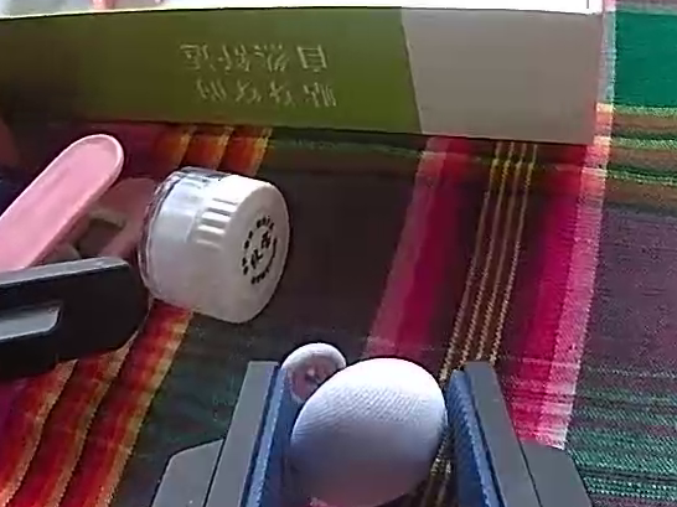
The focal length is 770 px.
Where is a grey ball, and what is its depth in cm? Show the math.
Location: (368, 432)
Edges: (302, 404), (432, 464)
Span in the image = √((432 - 302)² + (464 - 404)²) = 143 px
Physical span ≈ 2.1 cm
Depth = focal length × physical span / span in the image = 770 × 2.1 / 143 = 11.3 cm
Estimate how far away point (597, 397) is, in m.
0.12
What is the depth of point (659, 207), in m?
0.15
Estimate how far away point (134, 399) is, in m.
0.14
